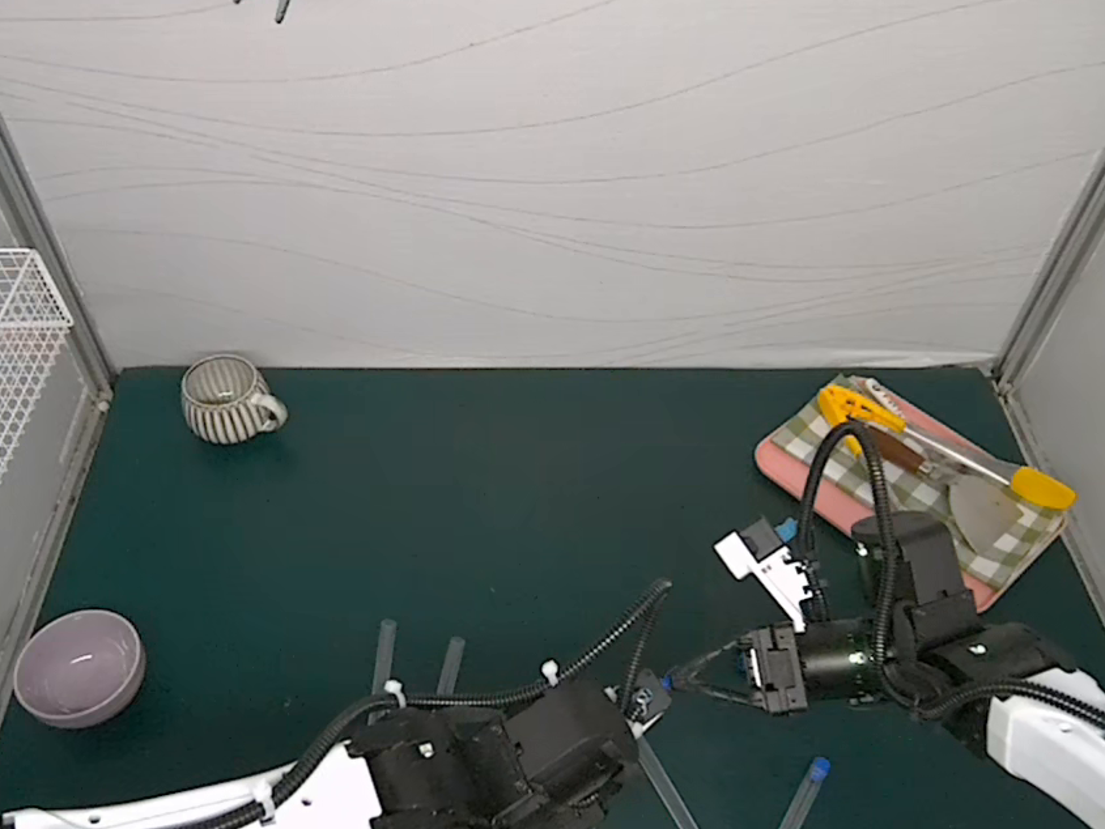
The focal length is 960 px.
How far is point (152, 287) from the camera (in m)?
1.17
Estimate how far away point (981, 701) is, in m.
0.59
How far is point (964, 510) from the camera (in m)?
1.09
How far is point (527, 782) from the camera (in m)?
0.55
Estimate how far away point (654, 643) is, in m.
0.64
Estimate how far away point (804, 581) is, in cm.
73.5
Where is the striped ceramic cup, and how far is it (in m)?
(228, 403), 1.105 m
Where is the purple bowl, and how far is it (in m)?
(84, 668), 0.938 m
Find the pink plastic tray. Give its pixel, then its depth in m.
(942, 425), 1.168 m
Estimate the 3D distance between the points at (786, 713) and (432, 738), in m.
0.28
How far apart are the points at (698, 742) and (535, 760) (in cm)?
40.1
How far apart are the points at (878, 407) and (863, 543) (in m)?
0.55
